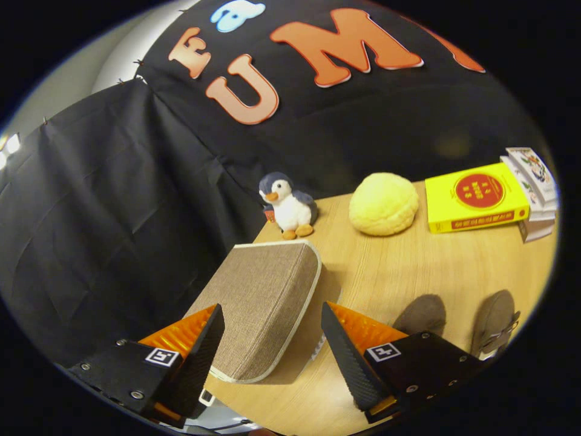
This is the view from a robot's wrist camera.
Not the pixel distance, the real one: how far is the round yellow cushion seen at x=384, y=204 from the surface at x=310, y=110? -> 42.9 cm
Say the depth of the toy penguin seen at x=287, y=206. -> 57.1 cm
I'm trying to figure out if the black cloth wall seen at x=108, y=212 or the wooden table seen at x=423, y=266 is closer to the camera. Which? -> The wooden table
